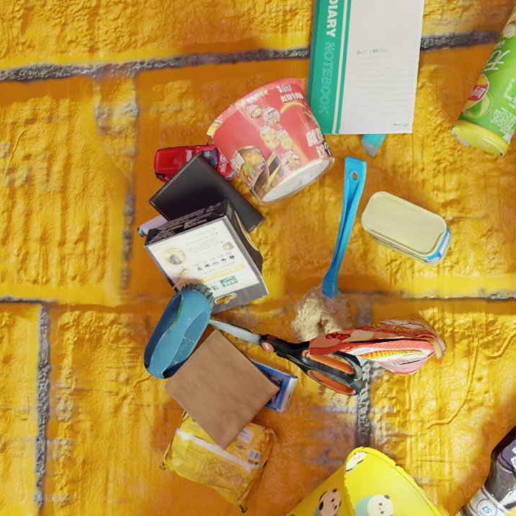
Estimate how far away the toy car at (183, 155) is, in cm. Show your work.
Edge pixels: (154, 172), (235, 171)
Actual size ≈ 10.8 cm
Apparent size = sqrt((235 - 154)^2 + (172 - 171)^2) = 81 px
Focal length ≈ 660 px
Distance = focal length * actual size / apparent size = 660 * 10.8 / 81 = 88.0 cm
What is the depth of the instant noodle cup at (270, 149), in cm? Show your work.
Edge pixels: (247, 93), (306, 187)
Actual size ≈ 13.7 cm
Apparent size = sqrt((306 - 247)^2 + (187 - 93)^2) = 111 px
Distance = focal length * actual size / apparent size = 660 * 13.7 / 111 = 81.5 cm
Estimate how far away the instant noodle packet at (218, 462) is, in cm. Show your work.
Edge pixels: (174, 433), (263, 469)
Actual size ≈ 12.1 cm
Apparent size = sqrt((263 - 174)^2 + (469 - 433)^2) = 96 px
Distance = focal length * actual size / apparent size = 660 * 12.1 / 96 = 83.2 cm
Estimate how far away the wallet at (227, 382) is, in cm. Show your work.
Edge pixels: (188, 358), (252, 419)
Actual size ≈ 11.0 cm
Apparent size = sqrt((252 - 188)^2 + (419 - 358)^2) = 88 px
Distance = focal length * actual size / apparent size = 660 * 11.0 / 88 = 82.5 cm
